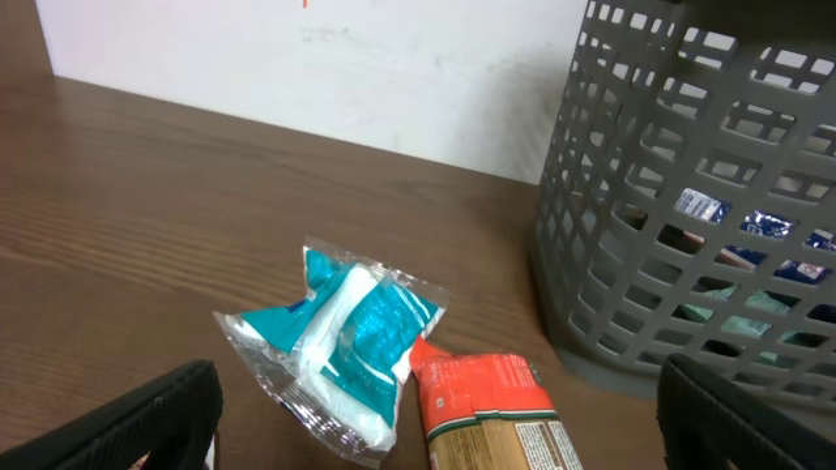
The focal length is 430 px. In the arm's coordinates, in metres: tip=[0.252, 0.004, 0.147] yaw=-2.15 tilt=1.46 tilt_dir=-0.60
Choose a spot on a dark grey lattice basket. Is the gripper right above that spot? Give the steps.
Dark grey lattice basket: at (712, 95)
Going straight down, the gripper lands: below the image
Error right in the image ~ 0.122 m
Error up in the image ~ 0.133 m
Image right, in the arm's axes = (cos(yaw), sin(yaw)) = (cos(-2.15), sin(-2.15)) = (-0.547, -0.837)
Image up, in the arm's axes = (-sin(yaw), cos(yaw)) = (0.837, -0.547)
Move = error right * image right + error up * image up = 0.122 * (-0.547, -0.837) + 0.133 * (0.837, -0.547) = (0.045, -0.175) m
Goal = tip + move = (0.252, 0.004) + (0.045, -0.175) = (0.297, -0.171) m
Distance to move = sqrt(0.045**2 + (-0.175)**2) = 0.181 m
Lined up (within 0.02 m)? 0.181 >= 0.02, so no
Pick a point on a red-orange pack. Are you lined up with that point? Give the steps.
Red-orange pack: at (494, 430)
Going straight down, the gripper lands: below the image
Error right in the image ~ 0.067 m
Error up in the image ~ 0.075 m
Image right, in the arm's axes = (cos(yaw), sin(yaw)) = (cos(-2.15), sin(-2.15)) = (-0.547, -0.837)
Image up, in the arm's axes = (-sin(yaw), cos(yaw)) = (0.837, -0.547)
Move = error right * image right + error up * image up = 0.067 * (-0.547, -0.837) + 0.075 * (0.837, -0.547) = (0.026, -0.097) m
Goal = tip + move = (0.252, 0.004) + (0.026, -0.097) = (0.278, -0.093) m
Distance to move = sqrt(0.026**2 + (-0.097)**2) = 0.100 m
Lined up (within 0.02 m)? 0.100 >= 0.02, so no
